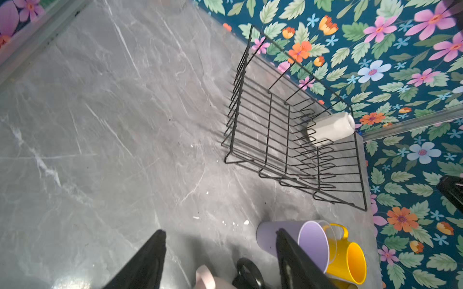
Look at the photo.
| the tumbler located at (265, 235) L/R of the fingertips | Right. |
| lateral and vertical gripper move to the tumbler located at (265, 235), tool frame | Right: 10 centimeters; down: 24 centimeters. |
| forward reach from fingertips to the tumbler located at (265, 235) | 18 centimeters. |
